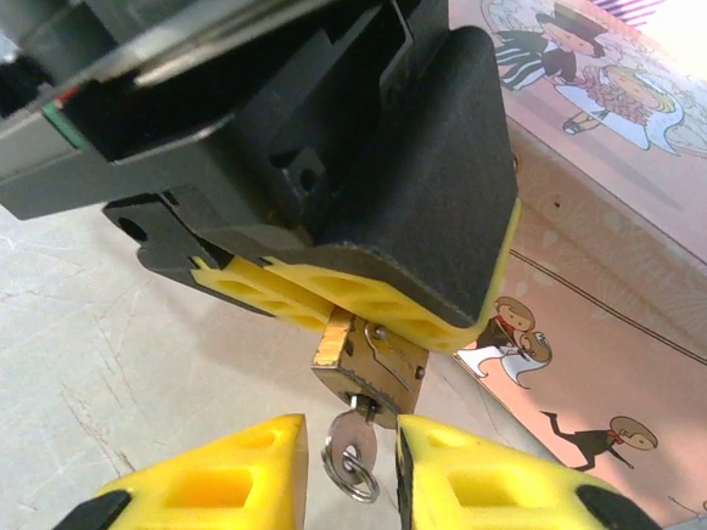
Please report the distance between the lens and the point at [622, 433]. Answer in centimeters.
Around 14.7 centimeters.
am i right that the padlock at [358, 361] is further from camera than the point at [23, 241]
No
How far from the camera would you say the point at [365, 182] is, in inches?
It's roughly 2.7 inches from the lens.
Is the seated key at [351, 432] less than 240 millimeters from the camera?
Yes
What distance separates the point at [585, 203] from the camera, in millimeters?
It's 125 millimeters away.
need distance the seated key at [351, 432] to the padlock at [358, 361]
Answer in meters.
About 0.015 meters, straight-line.
